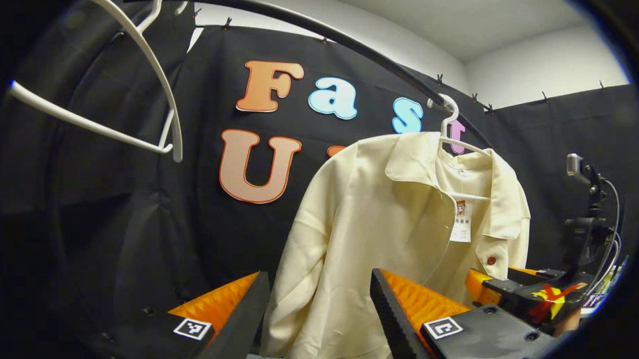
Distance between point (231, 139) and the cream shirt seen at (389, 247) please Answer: 77.6 cm
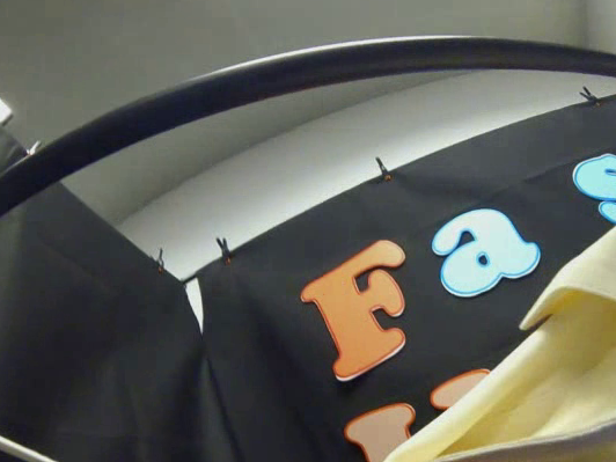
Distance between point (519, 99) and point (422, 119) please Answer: 54.2 cm
